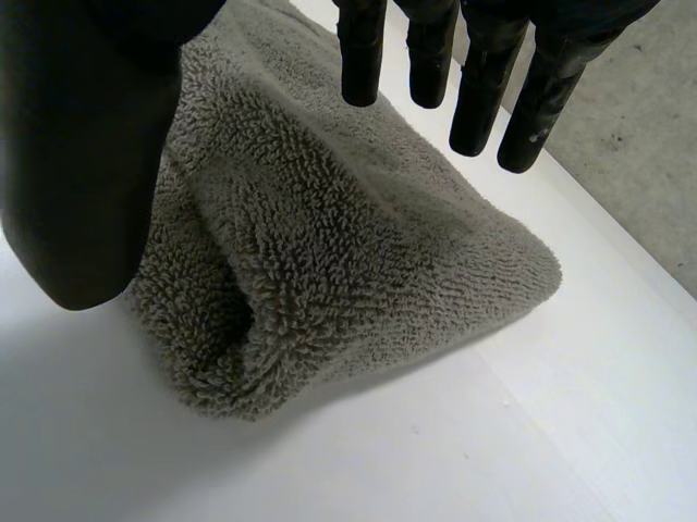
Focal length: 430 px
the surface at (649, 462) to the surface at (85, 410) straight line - 0.27 m
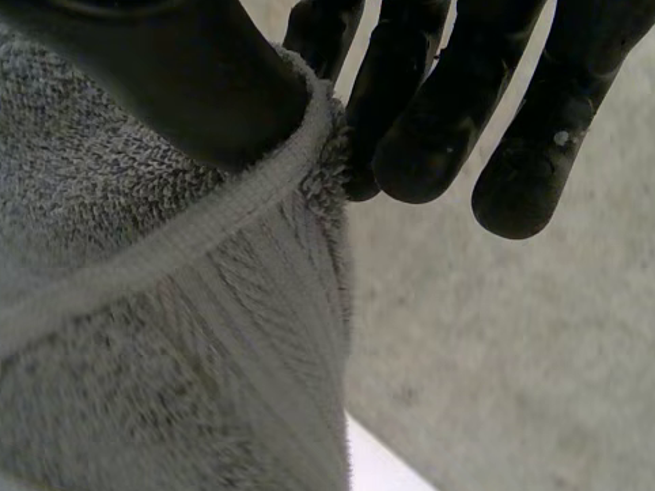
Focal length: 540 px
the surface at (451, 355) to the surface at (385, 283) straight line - 0.12 m
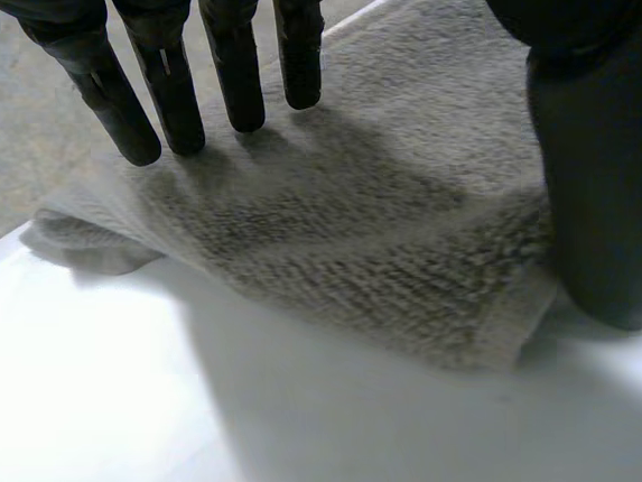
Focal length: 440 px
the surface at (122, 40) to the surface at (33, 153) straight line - 0.18 m
